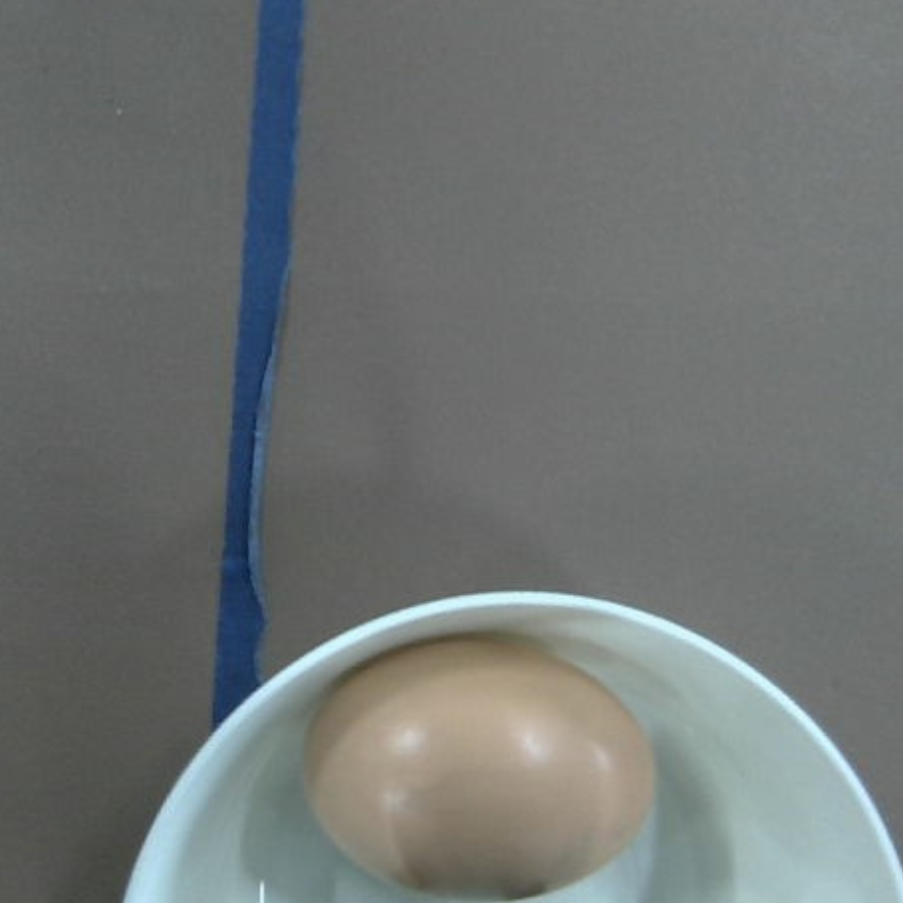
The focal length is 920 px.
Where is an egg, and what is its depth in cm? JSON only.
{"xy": [475, 771], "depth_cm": 14.2}
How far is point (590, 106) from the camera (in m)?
0.198
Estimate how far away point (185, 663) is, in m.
0.186
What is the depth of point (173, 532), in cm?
18.8
